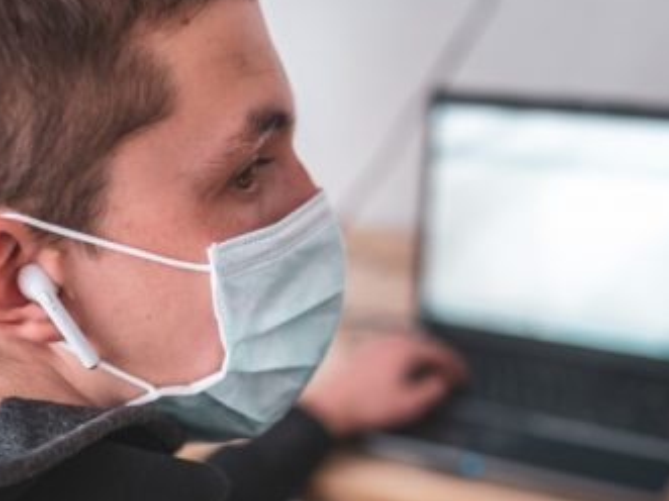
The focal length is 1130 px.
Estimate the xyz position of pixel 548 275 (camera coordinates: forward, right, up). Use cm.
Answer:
(135, 26, -3)

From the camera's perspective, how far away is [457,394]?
1.26 metres

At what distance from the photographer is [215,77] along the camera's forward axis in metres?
0.72

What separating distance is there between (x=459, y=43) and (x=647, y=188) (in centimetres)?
47

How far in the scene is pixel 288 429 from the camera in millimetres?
1127

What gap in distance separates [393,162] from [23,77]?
114 cm

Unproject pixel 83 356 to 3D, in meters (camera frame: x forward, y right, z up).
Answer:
(0.75, -0.16, -0.07)

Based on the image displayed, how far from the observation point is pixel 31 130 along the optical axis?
2.23 ft

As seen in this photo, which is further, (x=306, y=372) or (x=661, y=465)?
(x=661, y=465)

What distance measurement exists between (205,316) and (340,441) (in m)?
0.42

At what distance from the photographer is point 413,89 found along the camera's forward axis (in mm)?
1710

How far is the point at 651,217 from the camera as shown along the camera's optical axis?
1274 millimetres

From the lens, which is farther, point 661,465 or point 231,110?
point 661,465

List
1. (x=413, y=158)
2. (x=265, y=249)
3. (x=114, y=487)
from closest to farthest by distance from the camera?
(x=114, y=487), (x=265, y=249), (x=413, y=158)

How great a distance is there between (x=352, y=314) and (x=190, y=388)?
0.74 metres

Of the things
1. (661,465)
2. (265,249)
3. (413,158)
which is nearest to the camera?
(265,249)

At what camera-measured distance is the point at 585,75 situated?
1.56 m

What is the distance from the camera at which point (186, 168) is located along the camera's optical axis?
28.5 inches

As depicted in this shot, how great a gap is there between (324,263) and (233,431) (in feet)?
0.49

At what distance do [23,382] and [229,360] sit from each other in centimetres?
14

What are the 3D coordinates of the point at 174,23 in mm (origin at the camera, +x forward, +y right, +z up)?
(704, -96, 138)

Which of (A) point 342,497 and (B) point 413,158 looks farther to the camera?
(B) point 413,158

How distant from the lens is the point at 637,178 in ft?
4.19
